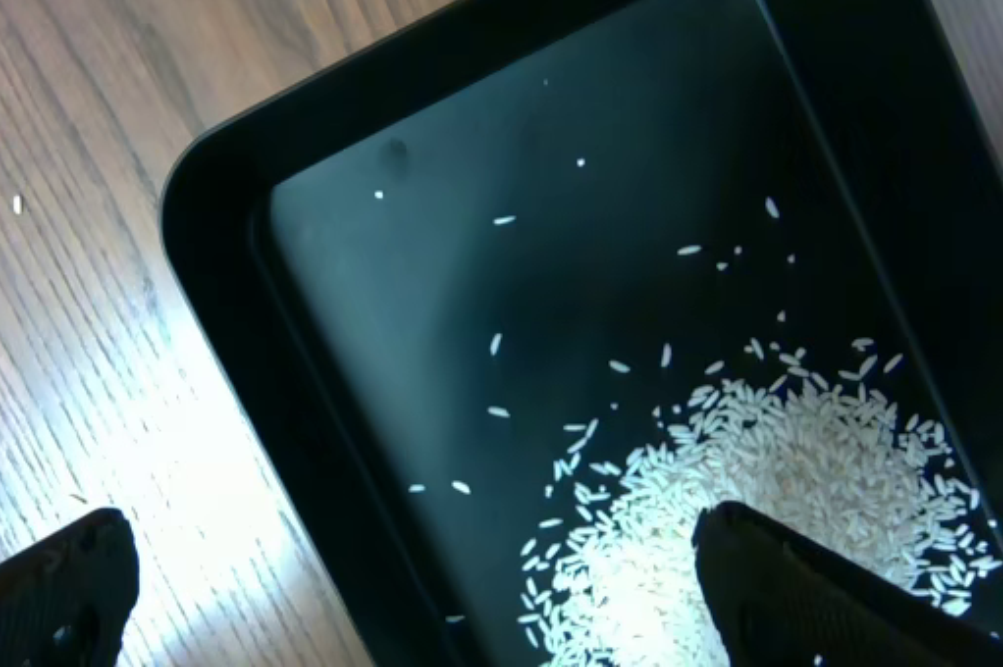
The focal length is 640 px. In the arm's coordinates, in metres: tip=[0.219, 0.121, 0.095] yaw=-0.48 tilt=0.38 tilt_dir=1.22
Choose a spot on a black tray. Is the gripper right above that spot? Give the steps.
Black tray: pixel (744, 81)
Spot straight below the gripper: (424, 399)
Error right in the picture ≈ 0.090 m
Error up in the picture ≈ 0.095 m
Picture right, in the arm's axes = (cos(yaw), sin(yaw)) = (cos(-0.48), sin(-0.48)) = (0.887, -0.462)
Picture up, in the arm's axes = (-sin(yaw), cos(yaw)) = (0.462, 0.887)
Move = error right × picture right + error up × picture up = 0.090 × (0.887, -0.462) + 0.095 × (0.462, 0.887) = (0.124, 0.043) m
New position = tip + move = (0.219, 0.121) + (0.124, 0.043) = (0.343, 0.164) m
Length of the move = √(0.124² + 0.043²) = 0.131 m
Lined up (within 0.02 m)? 0.131 ≥ 0.02, so no
